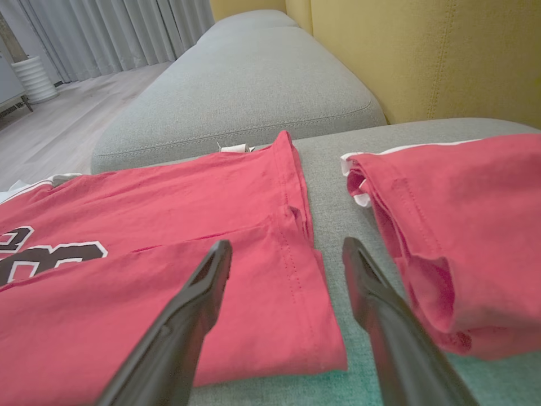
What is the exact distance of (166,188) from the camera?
0.245 metres

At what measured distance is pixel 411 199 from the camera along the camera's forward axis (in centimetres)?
13.5

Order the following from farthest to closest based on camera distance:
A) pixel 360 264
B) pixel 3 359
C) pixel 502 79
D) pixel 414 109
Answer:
pixel 414 109 → pixel 502 79 → pixel 3 359 → pixel 360 264

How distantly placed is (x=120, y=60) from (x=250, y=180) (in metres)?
3.721

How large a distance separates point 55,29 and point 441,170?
4123mm

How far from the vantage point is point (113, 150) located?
0.494m

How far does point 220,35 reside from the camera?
4.250 feet

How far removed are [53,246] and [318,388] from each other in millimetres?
205

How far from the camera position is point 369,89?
22.72 inches

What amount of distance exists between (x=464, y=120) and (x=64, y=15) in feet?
13.005

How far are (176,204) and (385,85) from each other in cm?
45.6

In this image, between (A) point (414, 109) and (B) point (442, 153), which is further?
(A) point (414, 109)

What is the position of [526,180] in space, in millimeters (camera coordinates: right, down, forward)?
(136, -12, 140)

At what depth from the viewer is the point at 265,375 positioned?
0.113 metres

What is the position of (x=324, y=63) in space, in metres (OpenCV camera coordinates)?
(0.124, -0.316, 0.648)

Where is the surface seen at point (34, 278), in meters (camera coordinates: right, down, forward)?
(-0.145, 0.046, 0.169)

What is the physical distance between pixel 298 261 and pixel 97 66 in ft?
12.989

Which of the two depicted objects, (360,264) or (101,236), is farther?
(101,236)

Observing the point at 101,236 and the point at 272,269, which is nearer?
the point at 272,269

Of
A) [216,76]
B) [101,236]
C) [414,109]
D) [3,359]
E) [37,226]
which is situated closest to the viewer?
[3,359]

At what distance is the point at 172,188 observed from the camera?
0.246 m

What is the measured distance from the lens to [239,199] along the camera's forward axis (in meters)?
0.216

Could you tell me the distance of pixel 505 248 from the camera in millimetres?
109
